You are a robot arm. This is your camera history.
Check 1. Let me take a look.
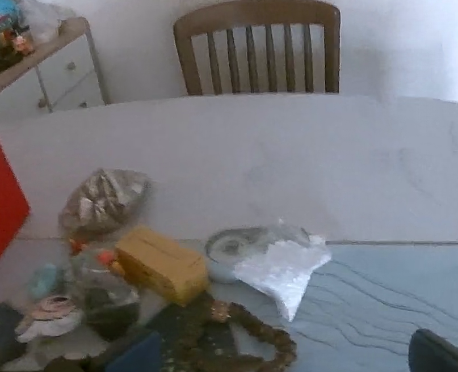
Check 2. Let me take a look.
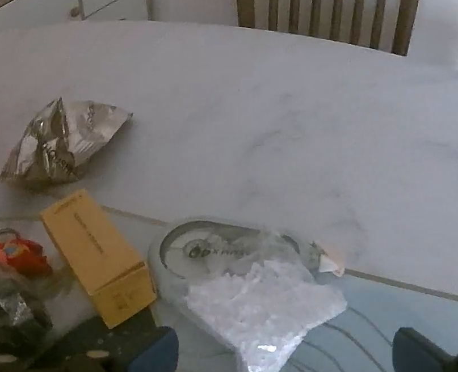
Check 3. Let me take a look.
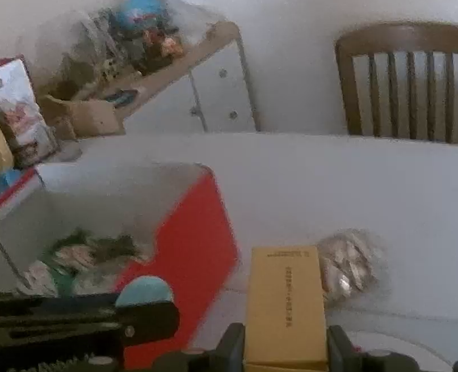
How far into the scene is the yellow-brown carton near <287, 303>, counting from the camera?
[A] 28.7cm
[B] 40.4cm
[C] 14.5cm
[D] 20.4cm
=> [C]
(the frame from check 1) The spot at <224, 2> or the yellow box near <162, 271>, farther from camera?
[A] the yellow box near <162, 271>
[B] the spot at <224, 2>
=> [B]
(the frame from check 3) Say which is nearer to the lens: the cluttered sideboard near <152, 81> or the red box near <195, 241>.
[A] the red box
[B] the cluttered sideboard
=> [A]
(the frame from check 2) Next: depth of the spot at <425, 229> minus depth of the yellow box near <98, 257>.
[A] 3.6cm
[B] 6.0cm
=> [A]
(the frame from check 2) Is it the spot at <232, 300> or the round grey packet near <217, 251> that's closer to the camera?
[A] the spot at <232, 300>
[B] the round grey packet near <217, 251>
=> [A]
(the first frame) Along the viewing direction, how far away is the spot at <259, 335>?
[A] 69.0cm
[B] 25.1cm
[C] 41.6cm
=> [B]
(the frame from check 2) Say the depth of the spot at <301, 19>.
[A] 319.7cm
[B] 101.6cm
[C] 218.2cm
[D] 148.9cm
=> [B]
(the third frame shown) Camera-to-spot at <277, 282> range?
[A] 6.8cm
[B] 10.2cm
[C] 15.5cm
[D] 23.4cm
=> [C]
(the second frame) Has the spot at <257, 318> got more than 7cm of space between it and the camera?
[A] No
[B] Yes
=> [B]
